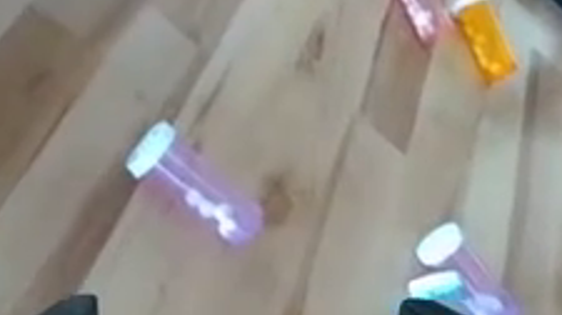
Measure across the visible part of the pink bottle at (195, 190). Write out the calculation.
Real size ≈ 6.9 cm
Endpoints: (140, 140), (249, 239)
Apparent size = sqrt((249 - 140)^2 + (239 - 140)^2) = 147 px
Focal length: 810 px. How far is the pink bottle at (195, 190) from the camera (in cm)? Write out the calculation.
Distance = focal length * real size / apparent size = 810 * 6.9 / 147 = 38.0 cm
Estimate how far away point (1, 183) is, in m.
0.33
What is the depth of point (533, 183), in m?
0.55
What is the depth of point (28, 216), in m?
0.33
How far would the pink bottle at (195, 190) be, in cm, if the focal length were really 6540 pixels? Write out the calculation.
Distance = focal length * real size / apparent size = 6540 * 6.9 / 147 = 307.0 cm
